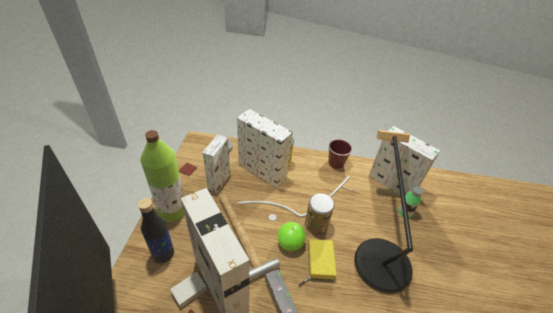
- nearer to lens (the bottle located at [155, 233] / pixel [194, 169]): The bottle located at [155, 233]
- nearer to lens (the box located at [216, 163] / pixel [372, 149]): The box located at [216, 163]
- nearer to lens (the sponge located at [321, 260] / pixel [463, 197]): The sponge located at [321, 260]
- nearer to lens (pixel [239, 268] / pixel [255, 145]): Pixel [239, 268]
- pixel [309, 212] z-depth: 93.4 cm
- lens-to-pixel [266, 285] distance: 85.6 cm
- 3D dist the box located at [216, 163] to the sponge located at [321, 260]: 41.9 cm
